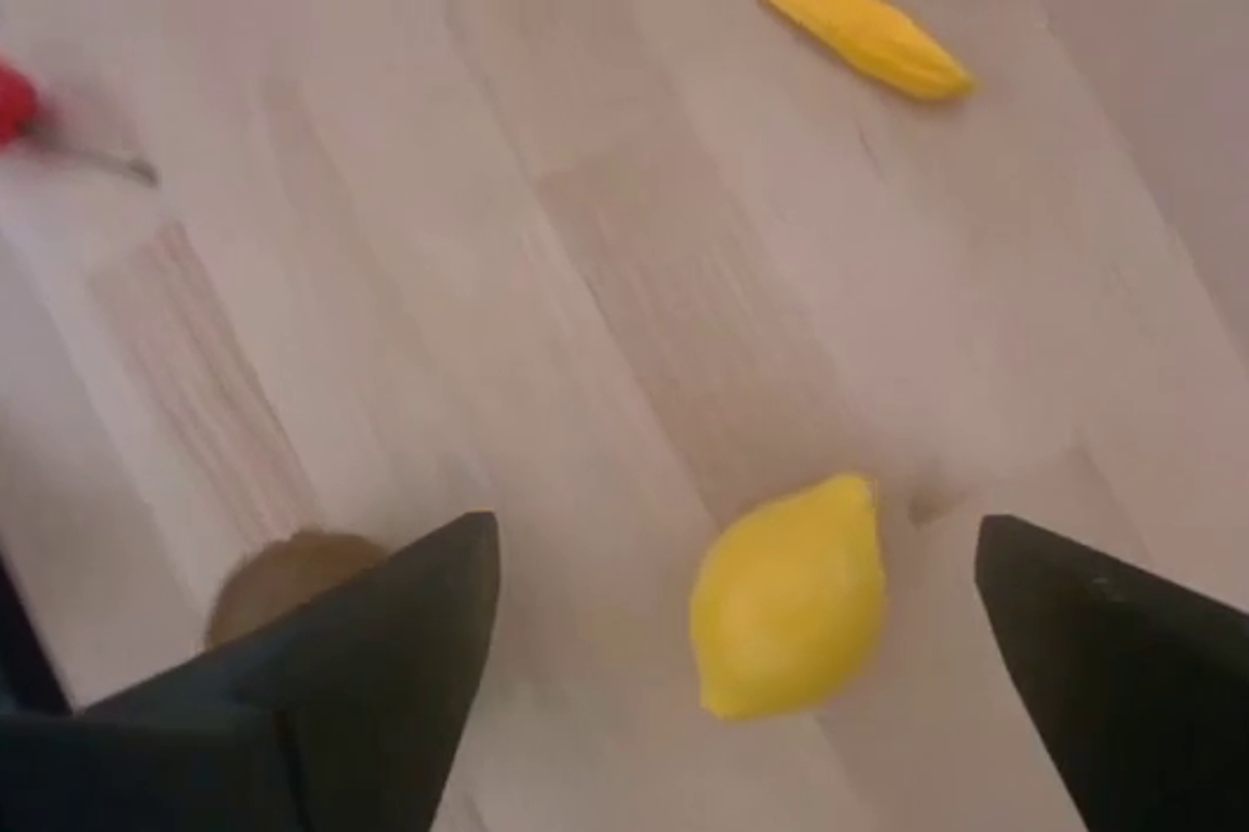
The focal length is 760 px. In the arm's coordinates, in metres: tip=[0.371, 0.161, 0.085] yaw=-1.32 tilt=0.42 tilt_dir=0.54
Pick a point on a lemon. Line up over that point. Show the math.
Lemon: at (791, 595)
Spot straight below the gripper: (768, 505)
Offset right in the picture ≈ 0.005 m
Offset up in the picture ≈ -0.019 m
Picture right, in the arm's axes = (cos(yaw), sin(yaw)) = (cos(-1.32), sin(-1.32)) = (0.248, -0.969)
Picture up, in the arm's axes = (-sin(yaw), cos(yaw)) = (0.969, 0.248)
Move = offset right × picture right + offset up × picture up = 0.005 × (0.248, -0.969) + (-0.019) × (0.969, 0.248) = (-0.017, -0.010) m
New position = tip + move = (0.371, 0.161) + (-0.017, -0.010) = (0.354, 0.151) m
Length of the move = √((-0.017)² + (-0.010)²) = 0.01972 m
Lined up before moving (within 0.02 m)? 0.01972 < 0.02, so yes
